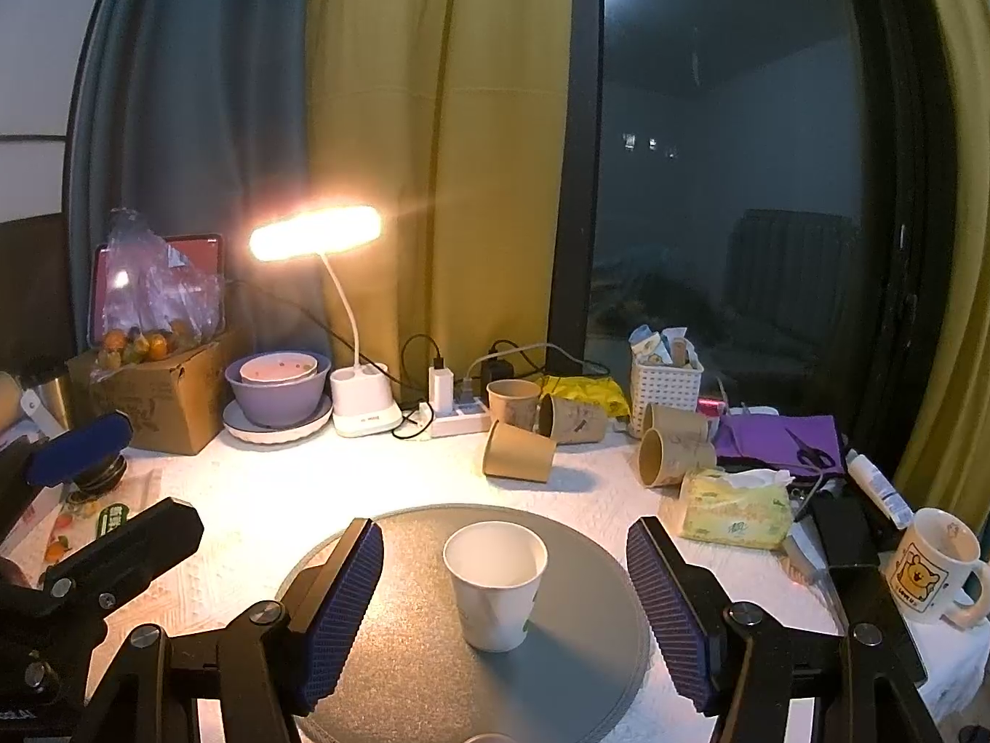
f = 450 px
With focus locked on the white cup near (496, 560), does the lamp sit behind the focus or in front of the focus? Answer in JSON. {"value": "behind the focus"}
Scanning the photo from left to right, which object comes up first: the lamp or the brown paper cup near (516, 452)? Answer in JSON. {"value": "the lamp"}
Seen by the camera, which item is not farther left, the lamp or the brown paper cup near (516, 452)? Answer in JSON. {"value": "the brown paper cup"}
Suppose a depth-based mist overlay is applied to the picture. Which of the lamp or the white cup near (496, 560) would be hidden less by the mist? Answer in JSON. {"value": "the white cup"}
